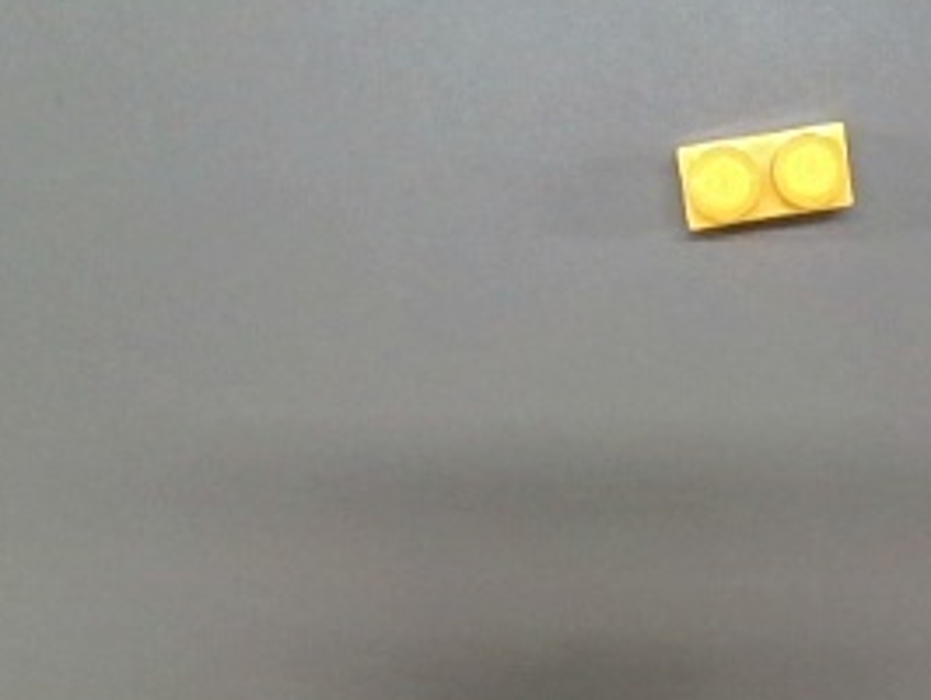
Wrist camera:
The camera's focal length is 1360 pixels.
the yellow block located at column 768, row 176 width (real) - 3.3 cm.
